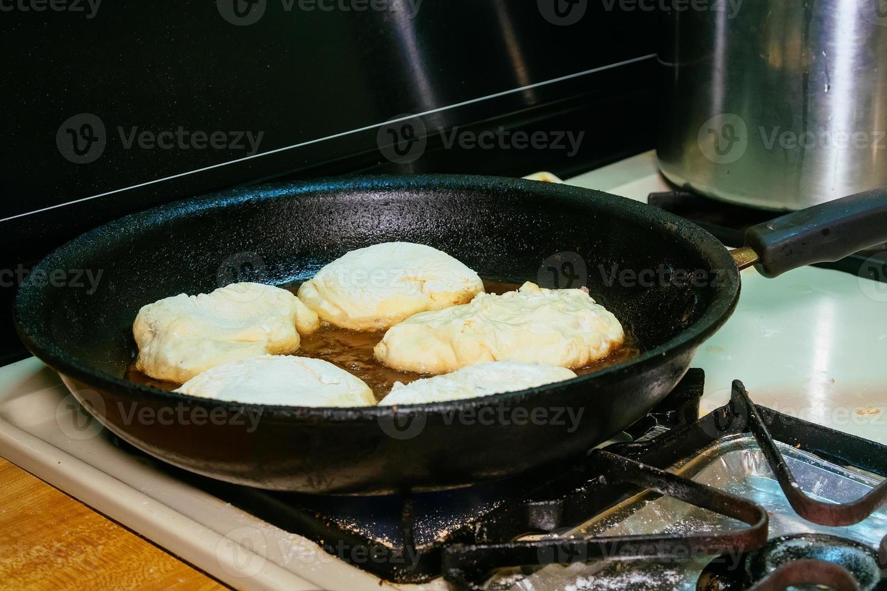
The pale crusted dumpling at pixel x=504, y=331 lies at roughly 58 cm from the camera.
